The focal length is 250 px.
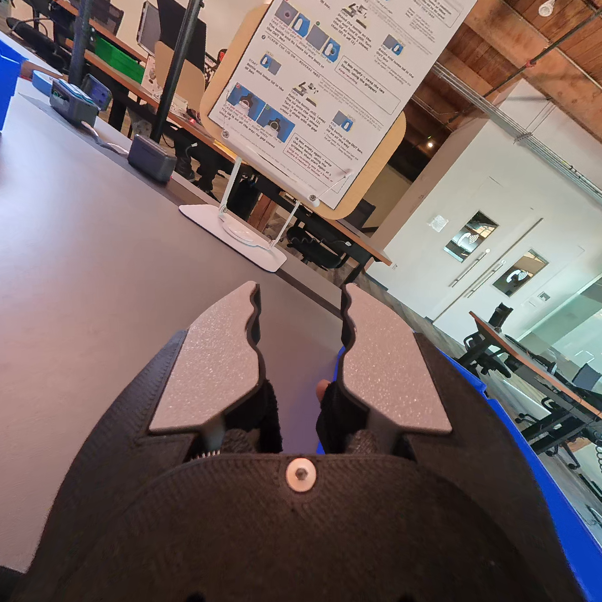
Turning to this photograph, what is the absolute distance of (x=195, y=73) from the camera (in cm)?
155.8

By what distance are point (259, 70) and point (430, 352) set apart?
0.568 metres

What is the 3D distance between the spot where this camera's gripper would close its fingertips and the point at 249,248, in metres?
0.419

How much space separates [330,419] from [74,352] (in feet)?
0.700

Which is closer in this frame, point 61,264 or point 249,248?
point 61,264

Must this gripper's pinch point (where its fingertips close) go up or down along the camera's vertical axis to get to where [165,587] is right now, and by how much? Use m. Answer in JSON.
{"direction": "down", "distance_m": 0.051}

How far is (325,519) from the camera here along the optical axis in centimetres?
4.4

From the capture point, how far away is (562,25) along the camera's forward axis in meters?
2.616

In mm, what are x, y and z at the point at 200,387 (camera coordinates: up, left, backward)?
(-25, 29, -72)

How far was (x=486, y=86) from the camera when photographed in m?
3.933

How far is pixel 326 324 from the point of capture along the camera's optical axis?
0.471 m

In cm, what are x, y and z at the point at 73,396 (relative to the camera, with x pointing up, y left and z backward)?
(-6.2, 14.8, -16.4)

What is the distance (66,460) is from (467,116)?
21.277 ft

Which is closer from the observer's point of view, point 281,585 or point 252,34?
point 281,585

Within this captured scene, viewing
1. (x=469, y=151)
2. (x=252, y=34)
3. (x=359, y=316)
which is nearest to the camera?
(x=359, y=316)

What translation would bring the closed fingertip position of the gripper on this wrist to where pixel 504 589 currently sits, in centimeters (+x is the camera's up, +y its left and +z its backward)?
(-5.1, -3.2, 10.7)

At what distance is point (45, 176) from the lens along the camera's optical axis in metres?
0.326

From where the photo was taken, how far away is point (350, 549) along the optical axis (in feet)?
0.135

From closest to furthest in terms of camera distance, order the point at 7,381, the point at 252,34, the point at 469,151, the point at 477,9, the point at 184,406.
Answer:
1. the point at 184,406
2. the point at 7,381
3. the point at 252,34
4. the point at 477,9
5. the point at 469,151

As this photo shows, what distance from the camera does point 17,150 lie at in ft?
1.096

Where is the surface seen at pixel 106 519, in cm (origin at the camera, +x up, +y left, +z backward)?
(-4.0, 3.6, -4.7)

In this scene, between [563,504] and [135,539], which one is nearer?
[135,539]

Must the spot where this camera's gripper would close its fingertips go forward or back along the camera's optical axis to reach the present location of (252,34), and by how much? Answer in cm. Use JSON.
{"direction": "forward", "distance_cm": 29.1}

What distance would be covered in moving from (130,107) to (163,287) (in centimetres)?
210.3

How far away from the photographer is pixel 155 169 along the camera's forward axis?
0.524 m

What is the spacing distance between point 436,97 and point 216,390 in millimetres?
6712

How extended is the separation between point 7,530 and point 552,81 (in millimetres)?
4988
